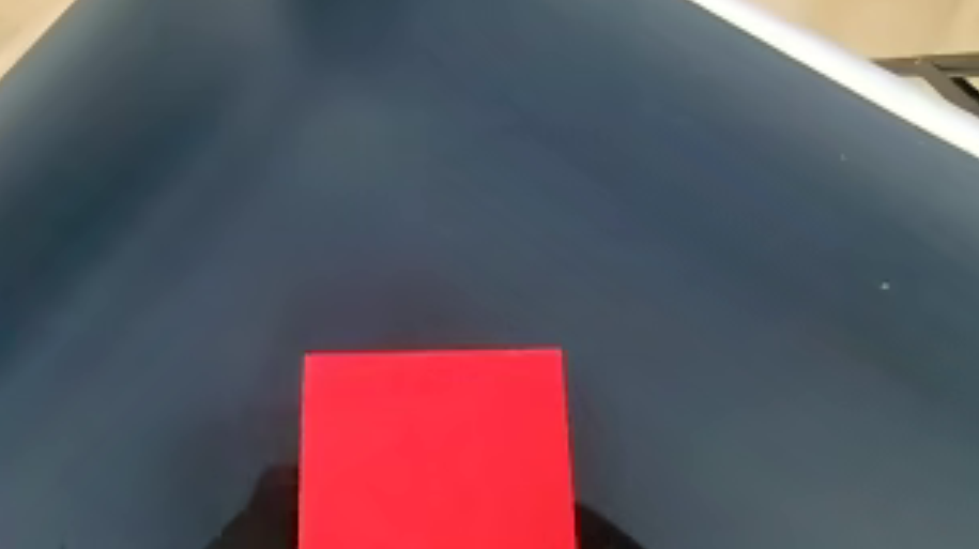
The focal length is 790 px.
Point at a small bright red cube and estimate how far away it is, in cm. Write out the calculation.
Position in the image: (438, 505)
Endpoints: (303, 492), (569, 492)
Size in the image = 569 - 303 = 266 px
Real size ≈ 3.5 cm
Distance = focal length × real size / size in the image = 790 × 3.5 / 266 = 10.4 cm
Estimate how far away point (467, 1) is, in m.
0.139
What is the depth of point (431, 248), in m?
0.124
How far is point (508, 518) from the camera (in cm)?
10.2
